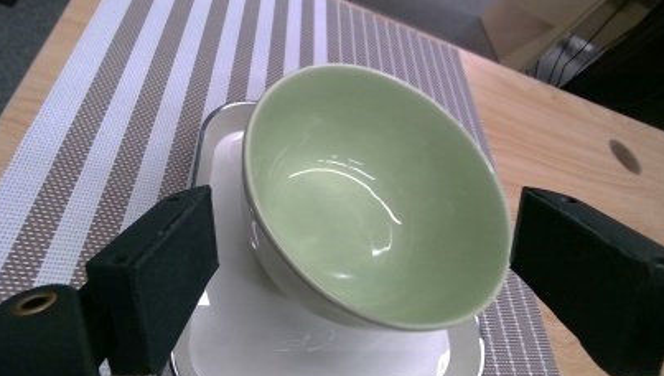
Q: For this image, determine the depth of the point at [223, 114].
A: 188 millimetres
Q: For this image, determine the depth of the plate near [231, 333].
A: 154 millimetres
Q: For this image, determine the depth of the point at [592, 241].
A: 70 millimetres
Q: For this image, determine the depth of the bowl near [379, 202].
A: 203 millimetres
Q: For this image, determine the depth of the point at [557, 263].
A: 79 millimetres
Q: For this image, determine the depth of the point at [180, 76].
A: 210 millimetres
